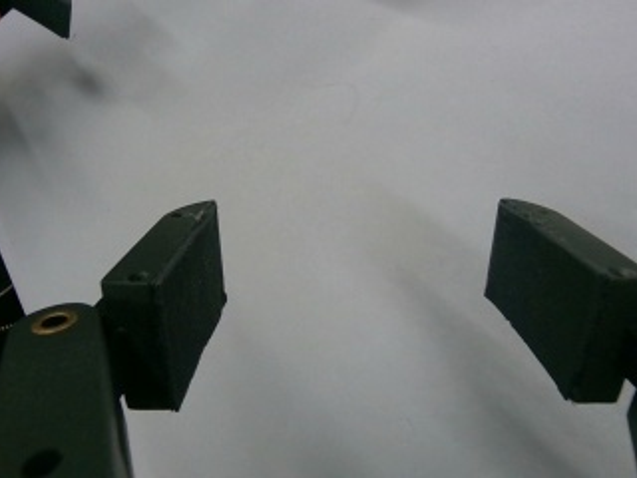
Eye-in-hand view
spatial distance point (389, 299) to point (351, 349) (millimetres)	23
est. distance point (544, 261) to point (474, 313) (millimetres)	65
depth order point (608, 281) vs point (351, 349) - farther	point (351, 349)
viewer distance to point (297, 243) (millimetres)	186
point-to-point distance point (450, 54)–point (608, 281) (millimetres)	165
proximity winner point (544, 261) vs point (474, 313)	point (544, 261)
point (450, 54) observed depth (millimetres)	203
